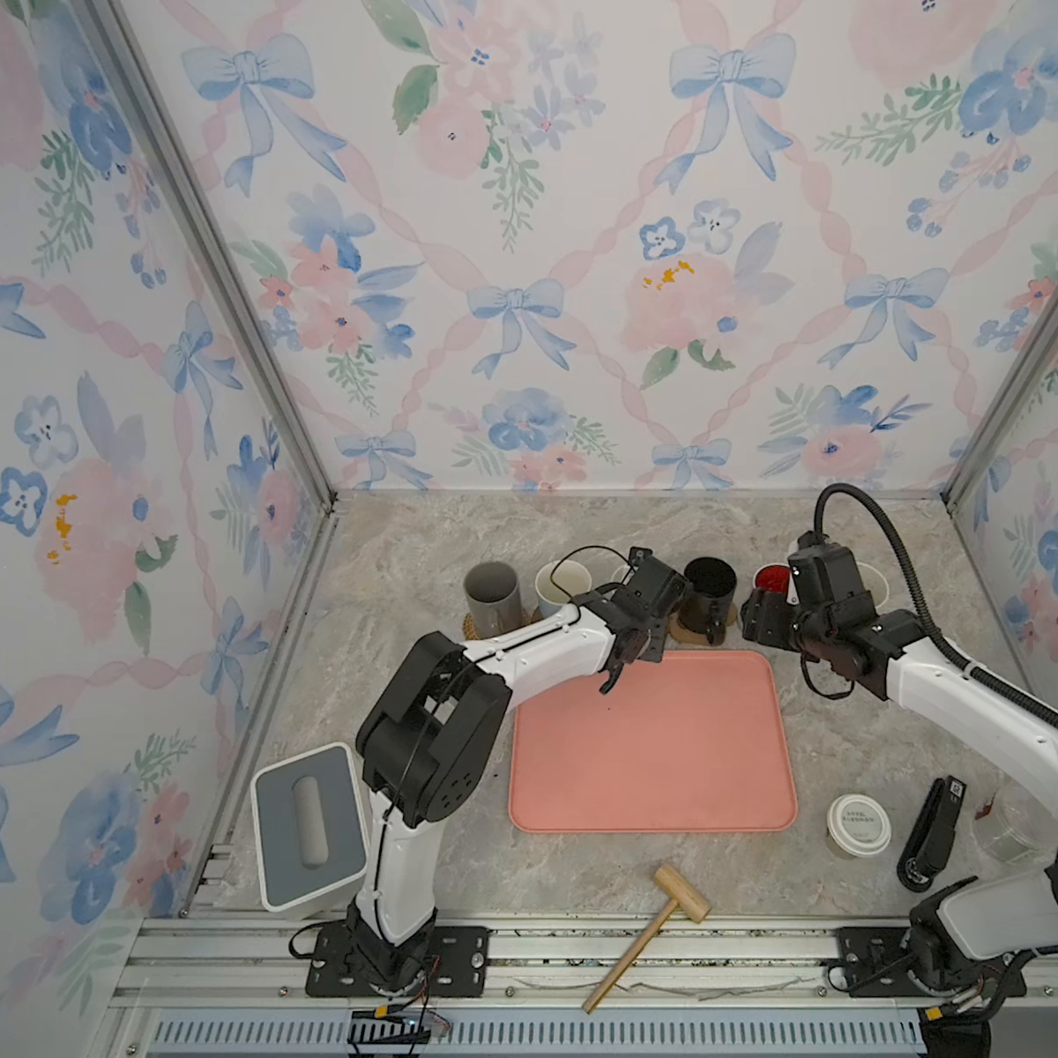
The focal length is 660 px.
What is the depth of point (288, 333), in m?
1.010
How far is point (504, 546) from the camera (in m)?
1.154
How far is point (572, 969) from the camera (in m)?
0.761
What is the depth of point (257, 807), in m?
0.810
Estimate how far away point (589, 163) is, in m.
0.838
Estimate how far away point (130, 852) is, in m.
0.763
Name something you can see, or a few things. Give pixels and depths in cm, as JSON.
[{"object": "black stapler", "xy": [927, 853], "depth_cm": 79.5}, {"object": "white round lidded jar", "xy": [859, 825], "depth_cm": 79.2}, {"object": "wooden mallet", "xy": [689, 904], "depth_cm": 78.0}]
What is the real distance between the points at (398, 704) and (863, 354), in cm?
88.7
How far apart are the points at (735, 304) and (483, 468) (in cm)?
52.9
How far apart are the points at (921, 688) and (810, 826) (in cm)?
36.6
